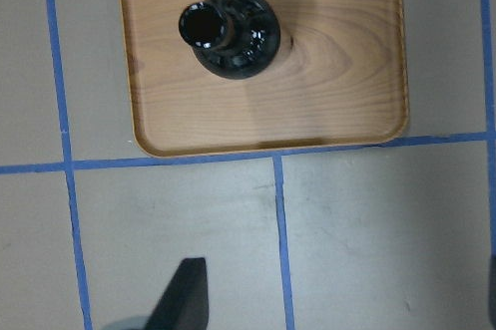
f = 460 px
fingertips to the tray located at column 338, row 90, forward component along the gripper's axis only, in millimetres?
Around 361 millimetres to go.

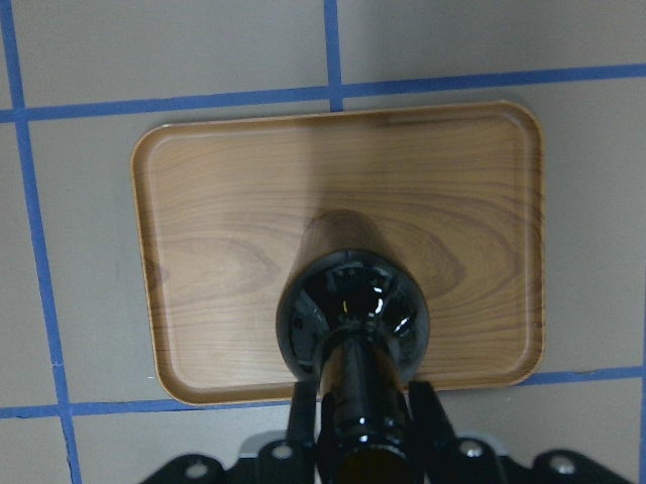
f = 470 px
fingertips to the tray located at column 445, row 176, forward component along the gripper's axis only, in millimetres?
Around 209 millimetres to go.

